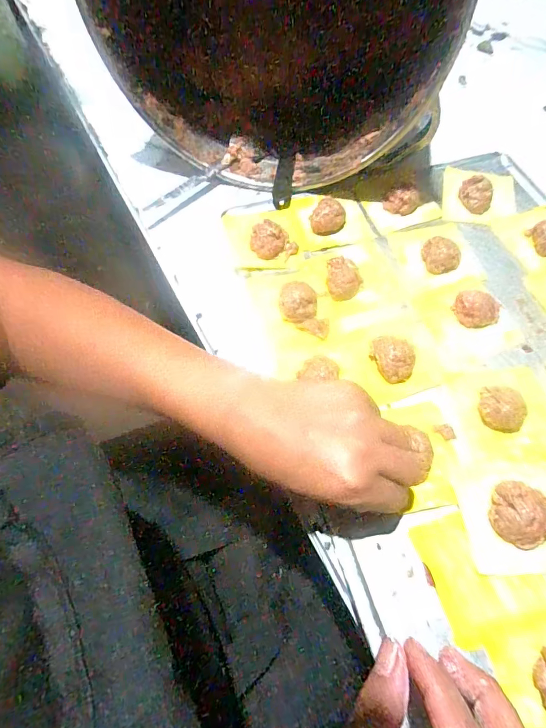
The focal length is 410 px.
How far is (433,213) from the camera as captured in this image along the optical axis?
43.1 cm

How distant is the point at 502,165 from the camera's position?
46.4 cm

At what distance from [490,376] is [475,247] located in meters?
0.146

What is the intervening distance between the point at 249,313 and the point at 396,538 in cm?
21.4

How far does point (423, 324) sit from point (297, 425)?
0.597 feet

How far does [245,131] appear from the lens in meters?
0.454

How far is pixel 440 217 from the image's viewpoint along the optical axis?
428 millimetres

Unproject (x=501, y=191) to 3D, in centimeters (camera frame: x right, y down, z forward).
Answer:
(25.0, -18.8, 44.5)

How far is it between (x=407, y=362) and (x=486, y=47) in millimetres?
586

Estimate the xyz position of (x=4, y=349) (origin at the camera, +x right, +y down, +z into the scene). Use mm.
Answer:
(-173, -9, 262)

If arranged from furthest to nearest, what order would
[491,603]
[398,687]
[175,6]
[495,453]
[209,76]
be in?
1. [209,76]
2. [175,6]
3. [495,453]
4. [491,603]
5. [398,687]

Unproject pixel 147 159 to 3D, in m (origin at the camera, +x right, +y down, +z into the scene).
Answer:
(-0.150, -0.244, 0.486)

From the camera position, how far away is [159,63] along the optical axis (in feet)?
1.313

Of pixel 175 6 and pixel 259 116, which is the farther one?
pixel 259 116

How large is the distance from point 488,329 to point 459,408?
84 mm

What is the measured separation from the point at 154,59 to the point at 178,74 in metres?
0.026

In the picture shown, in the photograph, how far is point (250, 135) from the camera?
45.5cm

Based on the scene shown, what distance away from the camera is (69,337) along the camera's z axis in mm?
280

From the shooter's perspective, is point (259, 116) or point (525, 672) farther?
point (259, 116)

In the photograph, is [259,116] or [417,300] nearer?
[417,300]

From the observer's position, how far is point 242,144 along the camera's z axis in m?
0.454

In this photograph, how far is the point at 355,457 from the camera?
0.225 metres

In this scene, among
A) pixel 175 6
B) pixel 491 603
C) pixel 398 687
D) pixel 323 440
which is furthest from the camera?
pixel 175 6
